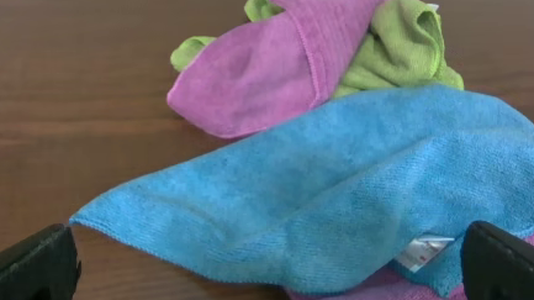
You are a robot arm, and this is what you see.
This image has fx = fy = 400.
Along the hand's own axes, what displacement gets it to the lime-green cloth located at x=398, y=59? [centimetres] The hand-frame displacement from the fingertips to the lime-green cloth located at x=398, y=59 is 11.4 cm right, 3.3 cm down and 25.5 cm forward.
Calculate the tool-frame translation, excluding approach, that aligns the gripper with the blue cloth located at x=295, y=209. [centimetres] The in-plane displacement from the gripper axis to the blue cloth located at x=295, y=209 amounts to 2.0 cm right and 9.4 cm down.
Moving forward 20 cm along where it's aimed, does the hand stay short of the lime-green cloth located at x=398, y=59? Yep.
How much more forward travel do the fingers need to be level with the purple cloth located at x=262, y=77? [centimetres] Still 22.2 cm.
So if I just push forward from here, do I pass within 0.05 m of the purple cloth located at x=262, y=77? Yep.
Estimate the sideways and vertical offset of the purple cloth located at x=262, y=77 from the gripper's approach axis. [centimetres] In the gripper's own frame, pointing the fingers straight at the purple cloth located at x=262, y=77 calls for a shift of 0.2 cm left and 3.7 cm down.
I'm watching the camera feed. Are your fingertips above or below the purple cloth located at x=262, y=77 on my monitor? In the 2D image, the fingertips are below the purple cloth located at x=262, y=77.
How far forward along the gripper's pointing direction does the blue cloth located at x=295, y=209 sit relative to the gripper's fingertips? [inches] That'd be 5.3 in.
